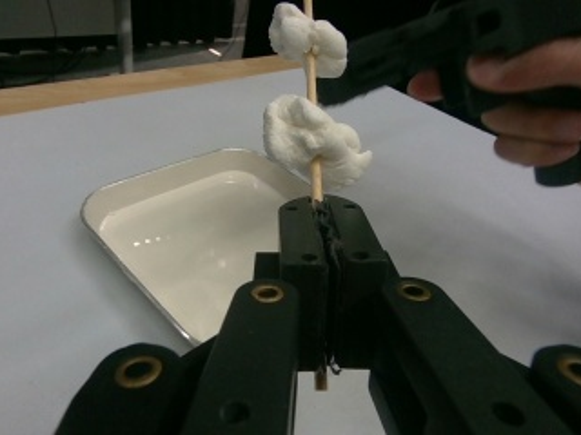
nearer the camera? the spot at [529, 131] or the spot at [88, 236]
The spot at [529, 131]
In terms of depth, which comes first from the camera: the spot at [240, 207] or the spot at [155, 321]?
The spot at [155, 321]
Give me the depth of the spot at [4, 156].
0.285 m
Does the spot at [325, 352] appear deeper in the image than the spot at [175, 171]? True or false?
False
The spot at [240, 207] to the spot at [88, 236], how far?
0.104 m
For the log: distance between the spot at [4, 156] and the spot at [529, 131]?
0.342 m
How far off is the spot at [325, 352] from the spot at [175, 171]?
0.235 m
